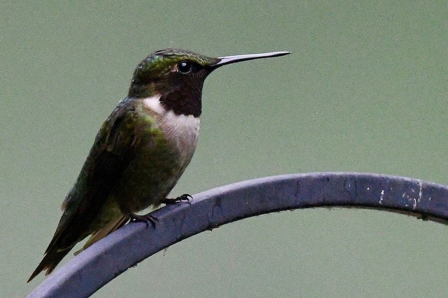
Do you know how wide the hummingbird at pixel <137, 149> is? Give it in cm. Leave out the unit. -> 2.5
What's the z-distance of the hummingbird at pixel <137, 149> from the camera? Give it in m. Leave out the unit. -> 0.268
